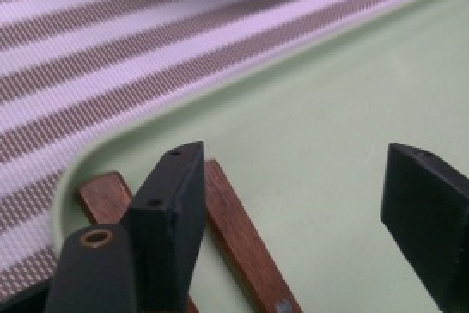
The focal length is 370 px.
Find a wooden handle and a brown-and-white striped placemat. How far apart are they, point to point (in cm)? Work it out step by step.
Wooden handle: pixel (237, 239), depth ~ 13.6 cm
Brown-and-white striped placemat: pixel (48, 49), depth ~ 15.6 cm
Difference in the image plane ~ 11.1 cm
Depth difference = 15.6 - 13.6 = 2.0 cm
Total distance = sqrt(difference in the image plane**2 + depth difference**2) = sqrt(11.1**2 + 2.0**2) = 11.3 cm
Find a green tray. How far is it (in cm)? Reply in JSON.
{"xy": [459, 76], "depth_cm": 24.3}
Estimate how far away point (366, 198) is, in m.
0.177
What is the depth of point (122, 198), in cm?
12.7
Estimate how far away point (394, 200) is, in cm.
9.8
